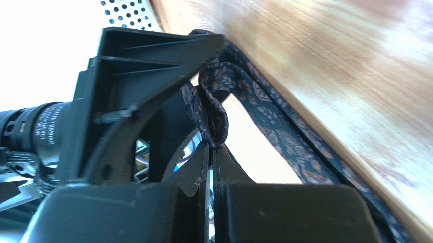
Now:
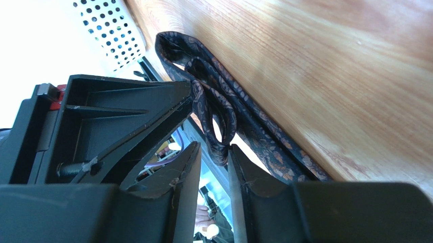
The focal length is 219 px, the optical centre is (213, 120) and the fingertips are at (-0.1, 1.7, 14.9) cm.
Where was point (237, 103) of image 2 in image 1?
[274, 108]
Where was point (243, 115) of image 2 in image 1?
[279, 121]
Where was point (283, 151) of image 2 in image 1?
[321, 160]
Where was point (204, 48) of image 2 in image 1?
[238, 52]
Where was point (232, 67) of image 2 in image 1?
[270, 73]
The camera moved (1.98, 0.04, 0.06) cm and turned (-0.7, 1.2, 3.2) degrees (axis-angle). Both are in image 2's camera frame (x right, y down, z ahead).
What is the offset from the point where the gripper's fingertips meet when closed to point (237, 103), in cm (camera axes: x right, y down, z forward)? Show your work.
Same point in image 1: (274, 108)
Lens distortion: small
Without the rotation = (274, 108) rotated by (0.7, -1.2, -3.2) degrees = (268, 102)
Shift in x = 268 − 237 = 31 px
Pixels from centre = 268 − 213 = 55 px
Depth = (focal length × move right − pixels from centre × move ahead) / shift = (219 × 1.98 − 55 × 0.06) / 31 = (433.62 − 3.3) / 31 = 430.32 / 31 = 13.9 cm
Right of the camera = (x − centre x) × depth / focal length = (237 − 213) × 13.9 / 219 = 1.5 cm
Down from the camera = (y − centre y) × depth / focal length = (103 − 120) × 13.9 / 219 = -1.1 cm
Offset = (right, down, depth) − fingertips = (1.5, -1.1, 13.9) − (-0.1, 1.7, 14.9) = (1.6, -2.8, -1.0) cm
Would the fingertips close on that exact spot? no
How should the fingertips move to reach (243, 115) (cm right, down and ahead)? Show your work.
Same point in image 1: (279, 121)
Lens distortion: small
Without the rotation = (279, 121) rotated by (0.7, -1.2, -3.2) degrees = (274, 115)
Shift in x = 274 − 243 = 31 px
Pixels from centre = 274 − 213 = 61 px
Depth = (focal length × move right − pixels from centre × move ahead) / shift = (219 × 1.98 − 61 × 0.06) / 31 = (433.62 − 3.66) / 31 = 429.96 / 31 = 13.9 cm
Right of the camera = (x − centre x) × depth / focal length = (243 − 213) × 13.9 / 219 = 1.9 cm
Down from the camera = (y − centre y) × depth / focal length = (115 − 120) × 13.9 / 219 = -0.3 cm
Offset = (right, down, depth) − fingertips = (1.9, -0.3, 13.9) − (-0.1, 1.7, 14.9) = (2.0, -2.0, -1.0) cm
Would the fingertips close on that exact spot? no
